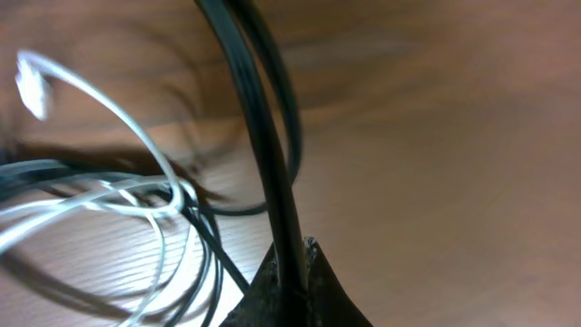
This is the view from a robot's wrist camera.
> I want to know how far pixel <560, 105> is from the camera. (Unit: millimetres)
Roughly 222 millimeters.
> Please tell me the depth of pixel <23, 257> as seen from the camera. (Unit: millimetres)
151 millimeters.
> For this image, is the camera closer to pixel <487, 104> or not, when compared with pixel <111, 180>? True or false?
False
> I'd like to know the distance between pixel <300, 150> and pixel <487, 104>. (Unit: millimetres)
approx 141 millimeters
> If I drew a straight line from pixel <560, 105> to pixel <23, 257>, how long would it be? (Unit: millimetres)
Around 363 millimeters, point to point.
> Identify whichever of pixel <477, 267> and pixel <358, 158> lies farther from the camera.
Pixel <477, 267> is deeper.
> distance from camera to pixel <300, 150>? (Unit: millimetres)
Depth: 178 millimeters.
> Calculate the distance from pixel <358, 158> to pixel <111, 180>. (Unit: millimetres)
Roughly 143 millimeters.
